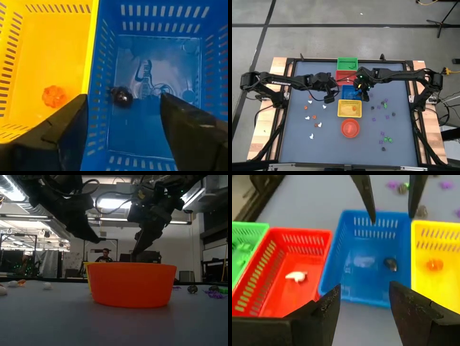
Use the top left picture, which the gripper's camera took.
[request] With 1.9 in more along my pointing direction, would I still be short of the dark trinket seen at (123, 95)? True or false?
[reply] true
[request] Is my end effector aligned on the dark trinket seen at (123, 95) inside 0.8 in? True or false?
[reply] false
